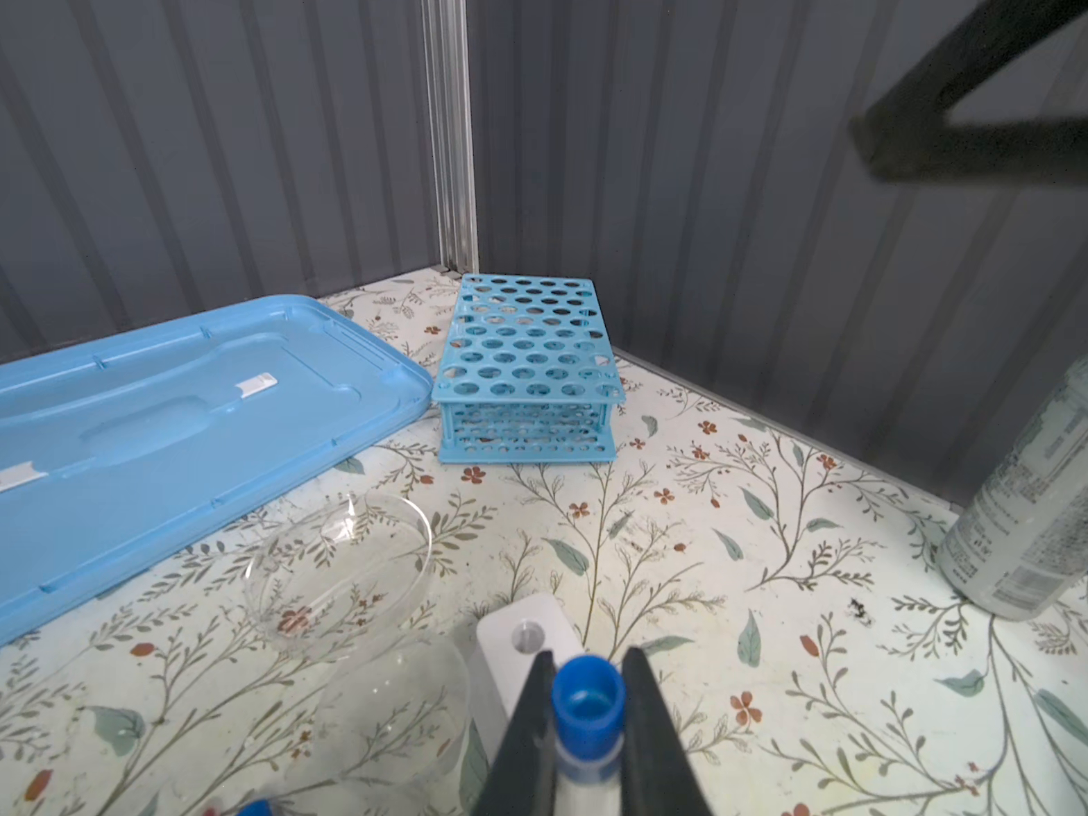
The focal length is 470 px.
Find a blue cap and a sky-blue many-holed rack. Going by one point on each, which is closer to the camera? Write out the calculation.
Blue cap: at (589, 683), depth: about 8.4 cm
Sky-blue many-holed rack: at (529, 388), depth: about 32.1 cm
Depths: 8.4 < 32.1
Answer: blue cap
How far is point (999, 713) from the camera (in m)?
0.234
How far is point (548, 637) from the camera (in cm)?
19.3
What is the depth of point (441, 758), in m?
0.199
